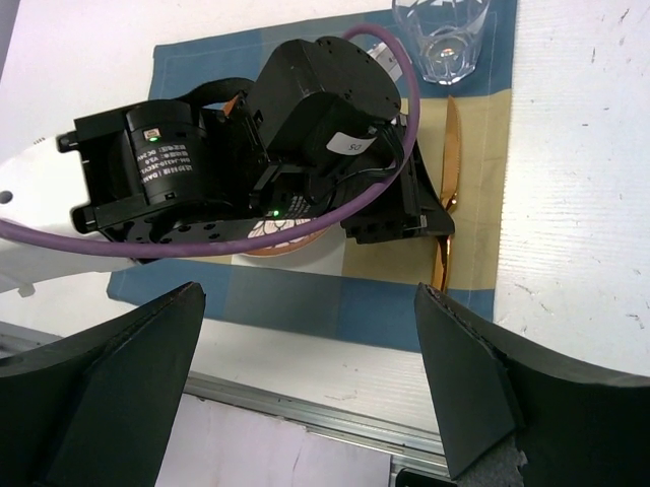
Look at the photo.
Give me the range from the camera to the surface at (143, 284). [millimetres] about 510 mm
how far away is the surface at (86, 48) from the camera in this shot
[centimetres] about 63.4 cm
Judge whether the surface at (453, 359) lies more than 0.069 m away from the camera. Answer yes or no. yes
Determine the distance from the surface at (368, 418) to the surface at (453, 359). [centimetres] about 31.2 cm
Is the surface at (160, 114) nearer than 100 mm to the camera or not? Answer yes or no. no
